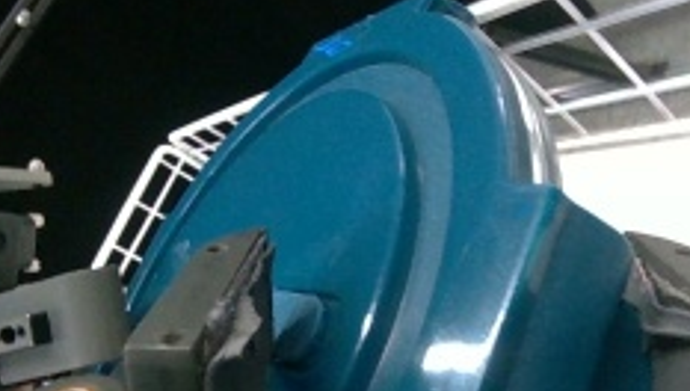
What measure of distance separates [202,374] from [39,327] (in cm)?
10.7

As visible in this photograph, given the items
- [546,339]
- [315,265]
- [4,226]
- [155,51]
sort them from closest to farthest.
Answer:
[546,339]
[315,265]
[4,226]
[155,51]

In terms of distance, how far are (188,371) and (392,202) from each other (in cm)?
3.8

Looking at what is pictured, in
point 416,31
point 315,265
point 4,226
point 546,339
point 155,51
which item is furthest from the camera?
point 155,51

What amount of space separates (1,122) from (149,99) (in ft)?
0.687

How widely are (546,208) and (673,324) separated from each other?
2.3 cm

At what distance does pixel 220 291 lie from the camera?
0.262 feet

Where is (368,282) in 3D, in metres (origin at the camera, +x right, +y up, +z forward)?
(0.003, -0.012, 0.086)

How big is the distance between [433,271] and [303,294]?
2.5cm

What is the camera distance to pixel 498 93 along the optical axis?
8.8 cm

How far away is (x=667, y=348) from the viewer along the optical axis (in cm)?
7.7

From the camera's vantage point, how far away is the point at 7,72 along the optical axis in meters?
0.925

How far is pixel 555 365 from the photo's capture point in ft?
0.225

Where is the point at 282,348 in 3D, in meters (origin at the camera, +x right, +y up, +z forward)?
(-0.009, -0.023, 0.096)

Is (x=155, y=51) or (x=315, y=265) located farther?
(x=155, y=51)

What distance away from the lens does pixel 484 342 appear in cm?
6.6

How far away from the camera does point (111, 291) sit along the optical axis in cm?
16.0

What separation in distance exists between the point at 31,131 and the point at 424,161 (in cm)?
97.2

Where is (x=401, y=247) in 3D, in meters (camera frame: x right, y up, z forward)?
(0.008, -0.007, 0.086)

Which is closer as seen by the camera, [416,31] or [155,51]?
[416,31]

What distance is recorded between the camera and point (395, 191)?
0.306 ft

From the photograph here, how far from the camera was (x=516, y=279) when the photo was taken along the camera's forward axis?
67 millimetres

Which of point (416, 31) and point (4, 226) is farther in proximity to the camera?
point (4, 226)
